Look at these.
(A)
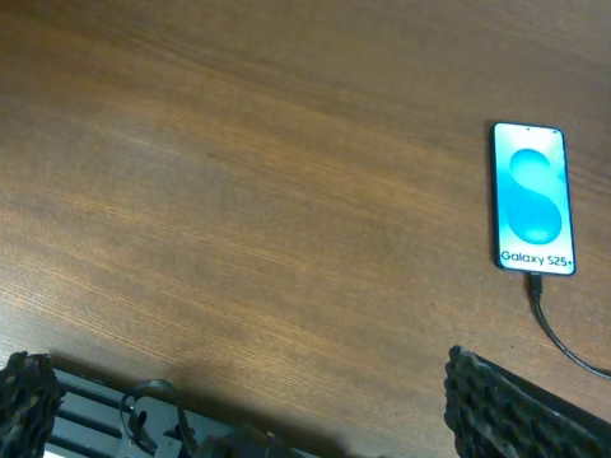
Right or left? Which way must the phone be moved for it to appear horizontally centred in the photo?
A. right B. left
B
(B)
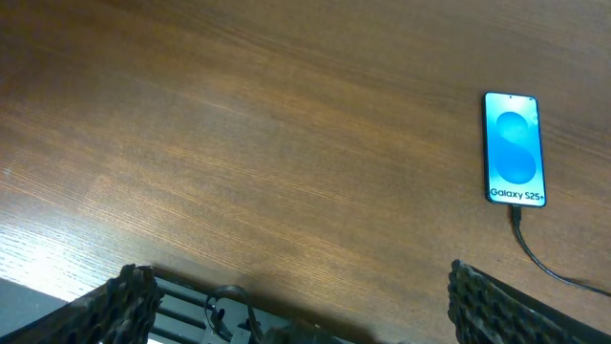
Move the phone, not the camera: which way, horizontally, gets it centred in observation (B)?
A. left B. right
A
